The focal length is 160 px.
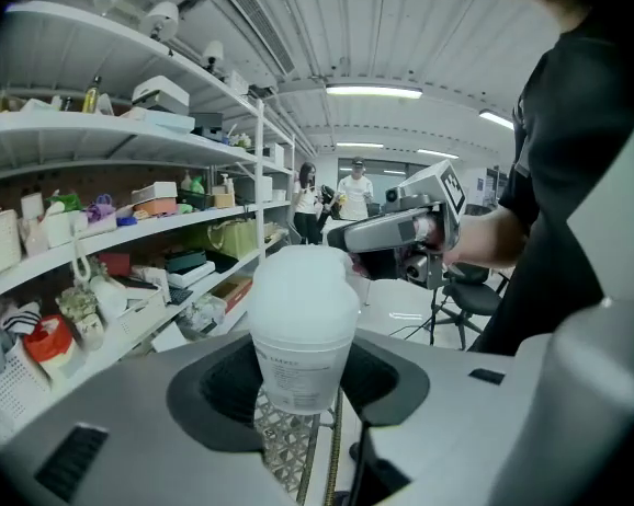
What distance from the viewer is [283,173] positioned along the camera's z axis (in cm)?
215.2

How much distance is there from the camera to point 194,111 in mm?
812

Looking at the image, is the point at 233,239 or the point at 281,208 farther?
the point at 281,208

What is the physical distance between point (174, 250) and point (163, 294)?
787 mm

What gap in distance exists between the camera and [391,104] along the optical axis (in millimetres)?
2182

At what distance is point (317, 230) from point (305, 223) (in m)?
0.205

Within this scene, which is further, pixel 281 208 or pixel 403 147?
pixel 403 147

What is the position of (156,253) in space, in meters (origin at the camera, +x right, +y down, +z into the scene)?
(-1.218, 0.015, 0.935)

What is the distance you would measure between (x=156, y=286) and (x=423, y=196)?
892mm

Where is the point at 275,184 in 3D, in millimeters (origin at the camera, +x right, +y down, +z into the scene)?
(-568, -968, 2172)

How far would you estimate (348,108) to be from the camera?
2.515 m

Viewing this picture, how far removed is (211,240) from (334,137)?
13.870 feet

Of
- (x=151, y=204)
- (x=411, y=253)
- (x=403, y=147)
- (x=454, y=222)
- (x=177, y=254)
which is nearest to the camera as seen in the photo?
(x=454, y=222)

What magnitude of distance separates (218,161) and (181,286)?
40.76 inches

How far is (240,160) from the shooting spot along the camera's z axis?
114.8 centimetres

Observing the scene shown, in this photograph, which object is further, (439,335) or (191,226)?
(439,335)

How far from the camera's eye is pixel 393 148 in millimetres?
4551

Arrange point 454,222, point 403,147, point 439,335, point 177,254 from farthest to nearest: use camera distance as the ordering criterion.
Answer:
point 403,147, point 439,335, point 177,254, point 454,222

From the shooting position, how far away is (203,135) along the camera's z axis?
0.637 m

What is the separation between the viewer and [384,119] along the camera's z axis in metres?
2.825

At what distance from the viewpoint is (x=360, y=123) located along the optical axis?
3.110 metres

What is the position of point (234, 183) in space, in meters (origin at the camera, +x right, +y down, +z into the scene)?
(-0.812, -0.694, 1.442)

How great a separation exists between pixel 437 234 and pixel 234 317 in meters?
1.415
